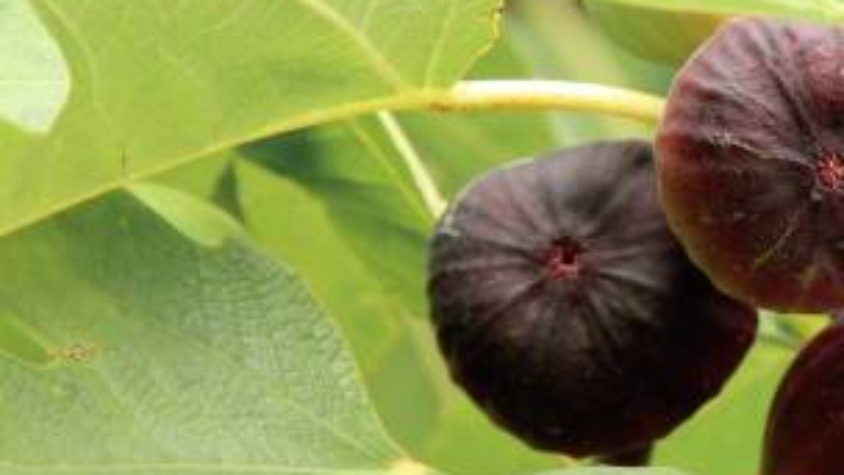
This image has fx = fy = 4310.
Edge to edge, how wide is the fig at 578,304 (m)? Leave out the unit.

0.048

